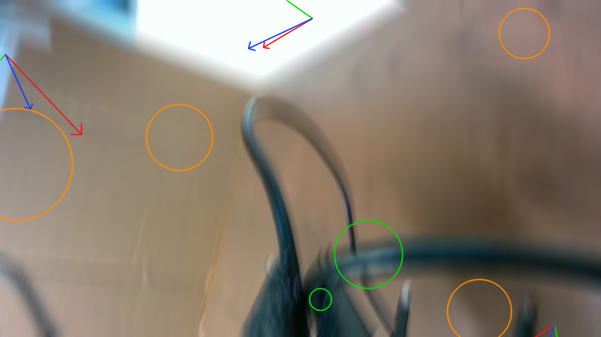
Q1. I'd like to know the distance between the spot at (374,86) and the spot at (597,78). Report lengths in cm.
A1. 28.0 centimetres

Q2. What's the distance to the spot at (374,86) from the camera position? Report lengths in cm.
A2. 51.1 centimetres

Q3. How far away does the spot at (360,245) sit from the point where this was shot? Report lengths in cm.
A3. 44.6 centimetres

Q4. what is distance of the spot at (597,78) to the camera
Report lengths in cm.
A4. 26.4 centimetres

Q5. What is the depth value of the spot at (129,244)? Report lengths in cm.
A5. 85.6 centimetres

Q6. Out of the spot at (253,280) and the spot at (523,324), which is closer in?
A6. The spot at (523,324)

